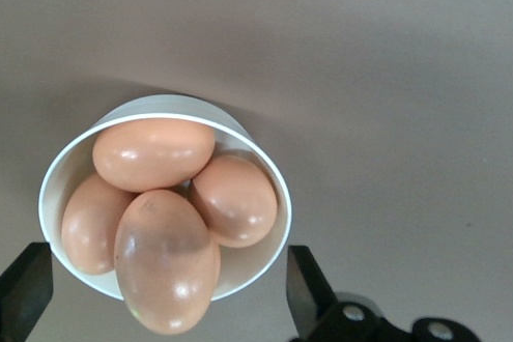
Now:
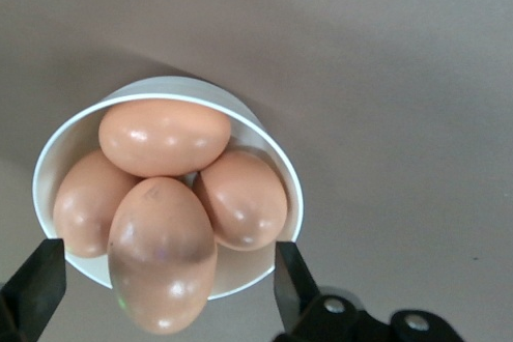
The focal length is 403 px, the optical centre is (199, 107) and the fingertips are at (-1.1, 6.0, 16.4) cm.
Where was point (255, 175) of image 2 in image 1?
[243, 176]
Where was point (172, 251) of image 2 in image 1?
[173, 257]
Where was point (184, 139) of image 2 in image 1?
[172, 152]
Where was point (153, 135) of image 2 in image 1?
[143, 152]
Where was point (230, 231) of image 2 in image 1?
[225, 231]
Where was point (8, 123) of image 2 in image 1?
[9, 158]
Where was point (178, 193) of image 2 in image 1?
[172, 202]
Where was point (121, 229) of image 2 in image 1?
[124, 242]
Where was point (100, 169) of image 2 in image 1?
[99, 190]
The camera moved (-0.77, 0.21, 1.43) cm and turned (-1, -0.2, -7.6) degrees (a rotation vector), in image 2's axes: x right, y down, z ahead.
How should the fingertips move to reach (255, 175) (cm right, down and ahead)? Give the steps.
Same point in image 1: (243, 176)
Lens distortion: small
With the camera's turn undone = (243, 176) rotated by (1, 0.2, 7.6) degrees = (235, 174)
Parallax in x = 235 - 255 = -20 px
Pixels from centre = 235 - 199 = 36 px
Depth = (focal length * move right - pixels from centre * move ahead) / parallax = (403 * (-0.77) - 36 * 1.43) / (-20) = (-310.31 - 51.48) / (-20) = -361.79 / (-20) = 18.1 cm
Right of the camera = (x - centre x) * depth / focal length = (255 - 199) * 18.1 / 403 = 2.5 cm
Down from the camera = (y - centre y) * depth / focal length = (175 - 107) * 18.1 / 403 = 3.1 cm
From the fingertips = (right, down, depth) - fingertips = (2.5, 3.1, 18.1) - (-1.1, 6.0, 16.4) = (3.6, -2.9, 1.7) cm
Would closing now pinch that exact spot? no
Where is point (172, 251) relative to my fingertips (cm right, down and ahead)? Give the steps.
Same point in image 1: (173, 257)
Lens distortion: small
With the camera's turn undone = (173, 257) rotated by (1, 0.2, 7.6) degrees = (156, 244)
Parallax in x = 156 - 172 = -16 px
Pixels from centre = 156 - 199 = -43 px
Depth = (focal length * move right - pixels from centre * move ahead) / parallax = (403 * (-0.77) - (-43) * 1.43) / (-16) = (-310.31 - (-61.49)) / (-16) = -248.82 / (-16) = 15.6 cm
Right of the camera = (x - centre x) * depth / focal length = (172 - 199) * 15.6 / 403 = -1.0 cm
Down from the camera = (y - centre y) * depth / focal length = (251 - 107) * 15.6 / 403 = 5.6 cm
From the fingertips = (right, down, depth) - fingertips = (-1.0, 5.6, 15.6) - (-1.1, 6.0, 16.4) = (0.1, -0.4, -0.8) cm
Would closing now pinch that exact spot? yes
